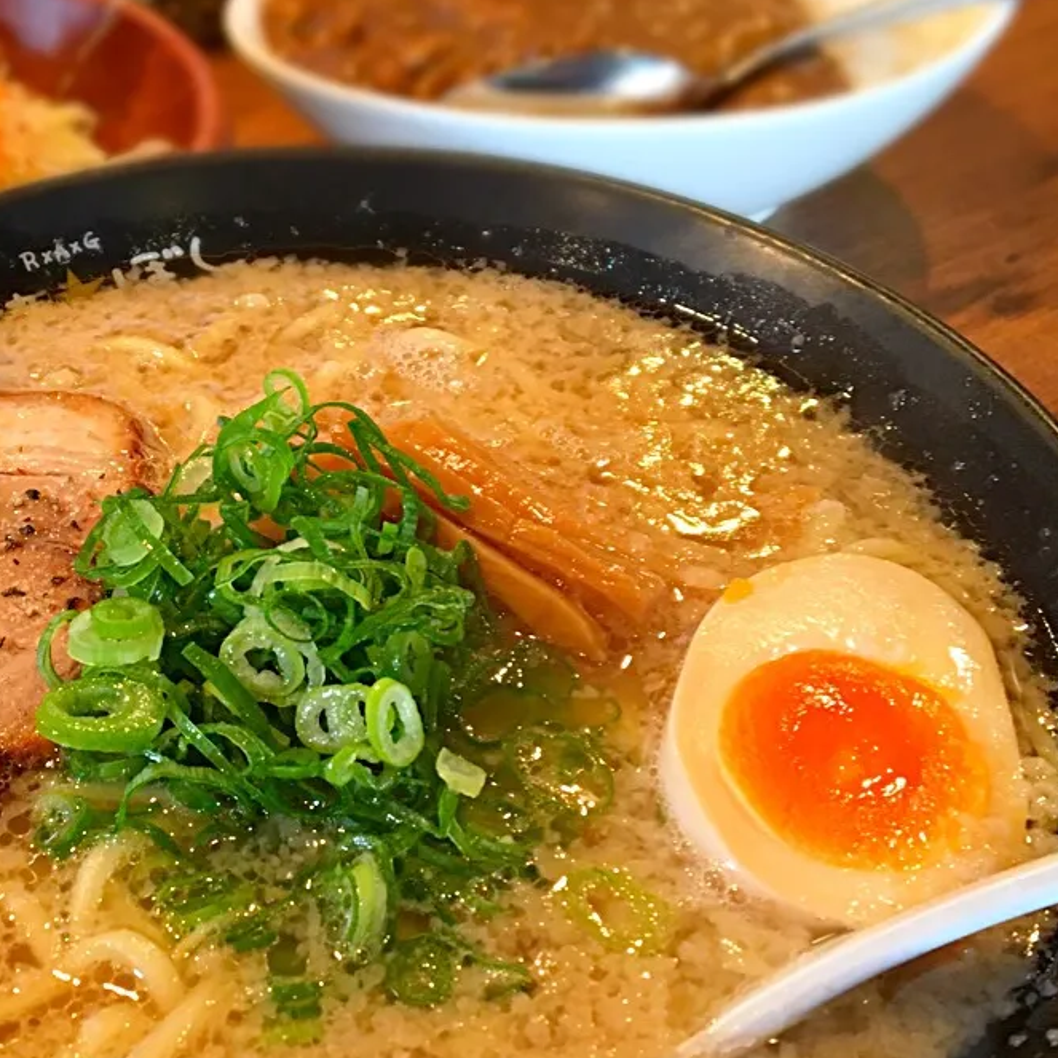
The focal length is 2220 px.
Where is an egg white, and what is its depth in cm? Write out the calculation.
Position in the image: (876, 637)
Edge pixels: (829, 554), (848, 924)
Span in pixels = sqrt((848 - 829)^2 + (924 - 554)^2) = 370 px
Actual span ≈ 4.8 cm
Depth = focal length * actual span / span in pixels = 2220 * 4.8 / 370 = 28.8 cm
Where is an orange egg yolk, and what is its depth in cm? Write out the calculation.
Position in the image: (851, 760)
Edge pixels: (726, 706), (975, 814)
Span in pixels = sqrt((975 - 726)^2 + (814 - 706)^2) = 271 px
Actual span ≈ 3.5 cm
Depth = focal length * actual span / span in pixels = 2220 * 3.5 / 271 = 28.7 cm
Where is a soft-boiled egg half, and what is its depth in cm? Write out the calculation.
Position in the image: (843, 739)
Edge pixels: (725, 592), (961, 883)
Span in pixels = sqrt((961 - 725)^2 + (883 - 592)^2) = 375 px
Actual span ≈ 4.8 cm
Depth = focal length * actual span / span in pixels = 2220 * 4.8 / 375 = 28.4 cm
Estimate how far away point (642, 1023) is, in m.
0.267
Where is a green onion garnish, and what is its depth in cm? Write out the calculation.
Position in the image: (308, 715)
Edge pixels: (184, 461), (452, 993)
Span in pixels = sqrt((452 - 184)^2 + (993 - 461)^2) = 596 px
Actual span ≈ 7.6 cm
Depth = focal length * actual span / span in pixels = 2220 * 7.6 / 596 = 28.3 cm
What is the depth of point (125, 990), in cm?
27.2
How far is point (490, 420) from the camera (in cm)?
34.2
